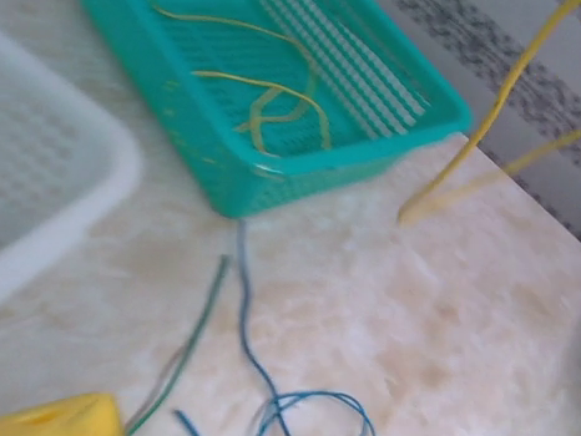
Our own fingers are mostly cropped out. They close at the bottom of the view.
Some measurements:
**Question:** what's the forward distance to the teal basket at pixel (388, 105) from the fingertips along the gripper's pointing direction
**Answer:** Around 43.6 centimetres

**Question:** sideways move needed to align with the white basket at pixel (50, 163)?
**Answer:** 17.0 centimetres to the left

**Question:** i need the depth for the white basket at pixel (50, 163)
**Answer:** Around 27.2 centimetres

